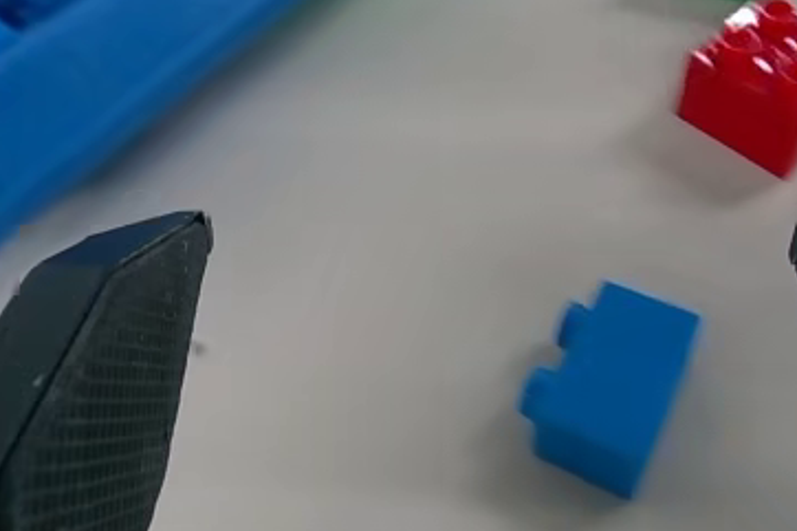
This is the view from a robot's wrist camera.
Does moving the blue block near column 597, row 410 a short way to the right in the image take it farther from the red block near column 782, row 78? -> no
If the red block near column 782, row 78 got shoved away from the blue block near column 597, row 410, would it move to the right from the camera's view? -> yes
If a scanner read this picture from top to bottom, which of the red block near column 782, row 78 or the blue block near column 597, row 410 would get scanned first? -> the red block
